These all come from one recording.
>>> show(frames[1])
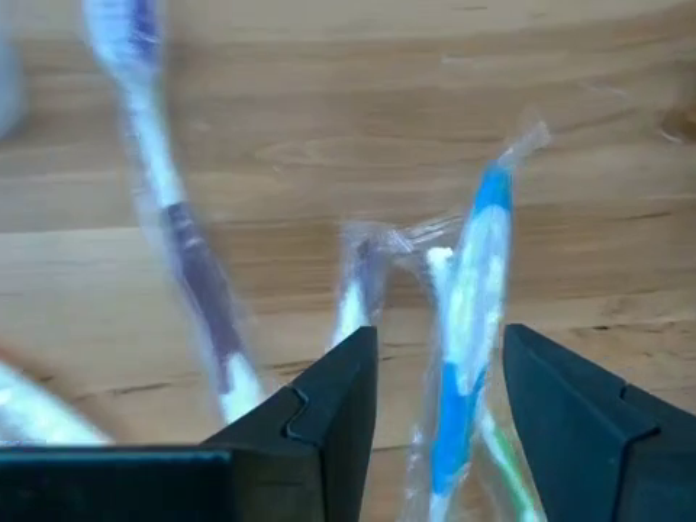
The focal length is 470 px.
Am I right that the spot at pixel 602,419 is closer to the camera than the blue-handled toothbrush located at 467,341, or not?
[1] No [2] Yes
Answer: [2] Yes
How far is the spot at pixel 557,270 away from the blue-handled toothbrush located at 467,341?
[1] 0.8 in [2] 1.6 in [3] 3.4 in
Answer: [2] 1.6 in
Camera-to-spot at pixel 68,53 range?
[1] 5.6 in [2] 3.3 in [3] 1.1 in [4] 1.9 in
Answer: [1] 5.6 in
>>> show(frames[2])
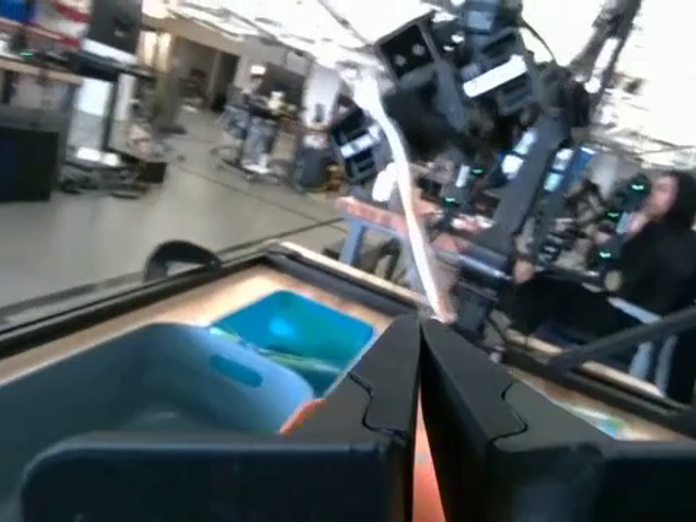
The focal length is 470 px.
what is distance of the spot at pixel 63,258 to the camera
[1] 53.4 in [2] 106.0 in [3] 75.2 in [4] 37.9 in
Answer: [2] 106.0 in
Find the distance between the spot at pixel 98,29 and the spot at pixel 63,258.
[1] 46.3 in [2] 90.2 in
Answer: [2] 90.2 in
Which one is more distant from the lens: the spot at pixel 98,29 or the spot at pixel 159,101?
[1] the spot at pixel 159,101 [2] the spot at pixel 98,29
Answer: [1] the spot at pixel 159,101
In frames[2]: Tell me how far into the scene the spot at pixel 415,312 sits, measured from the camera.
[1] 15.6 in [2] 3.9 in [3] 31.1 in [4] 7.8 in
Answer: [3] 31.1 in
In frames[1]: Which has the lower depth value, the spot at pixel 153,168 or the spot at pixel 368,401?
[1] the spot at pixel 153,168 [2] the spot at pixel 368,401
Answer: [2] the spot at pixel 368,401
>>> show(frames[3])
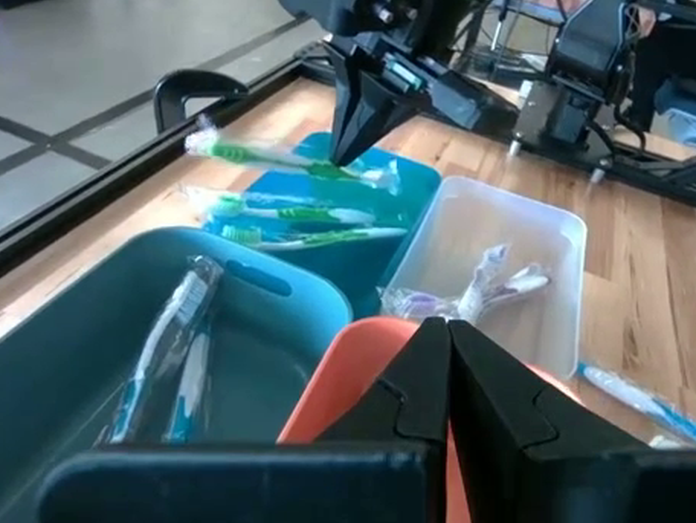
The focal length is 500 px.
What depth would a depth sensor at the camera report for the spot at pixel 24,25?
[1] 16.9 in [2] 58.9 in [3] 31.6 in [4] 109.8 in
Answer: [4] 109.8 in
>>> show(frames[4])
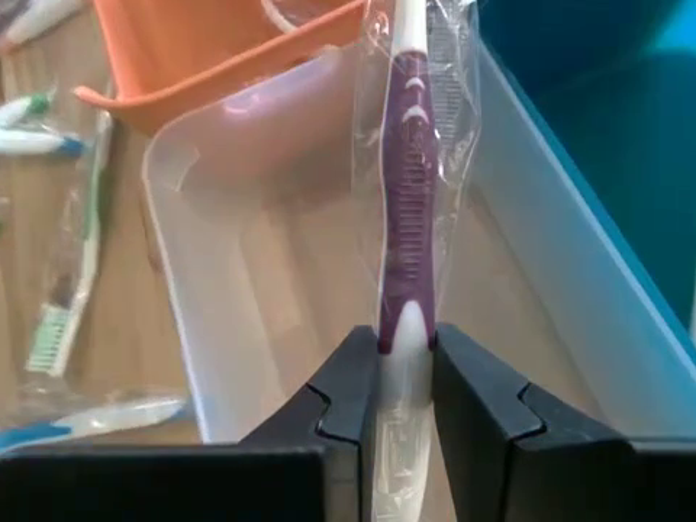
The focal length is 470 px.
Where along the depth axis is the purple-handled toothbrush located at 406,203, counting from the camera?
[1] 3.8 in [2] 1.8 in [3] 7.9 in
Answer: [1] 3.8 in
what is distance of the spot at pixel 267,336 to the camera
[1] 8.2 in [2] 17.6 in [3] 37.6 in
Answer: [1] 8.2 in
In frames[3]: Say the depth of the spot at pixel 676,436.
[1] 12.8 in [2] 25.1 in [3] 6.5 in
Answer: [1] 12.8 in
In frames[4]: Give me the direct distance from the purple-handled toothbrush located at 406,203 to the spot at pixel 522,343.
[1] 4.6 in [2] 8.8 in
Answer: [1] 4.6 in
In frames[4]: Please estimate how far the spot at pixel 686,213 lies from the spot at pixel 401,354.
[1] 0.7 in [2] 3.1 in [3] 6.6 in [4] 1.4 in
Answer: [3] 6.6 in
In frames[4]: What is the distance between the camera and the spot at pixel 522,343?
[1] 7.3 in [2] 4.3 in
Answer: [1] 7.3 in
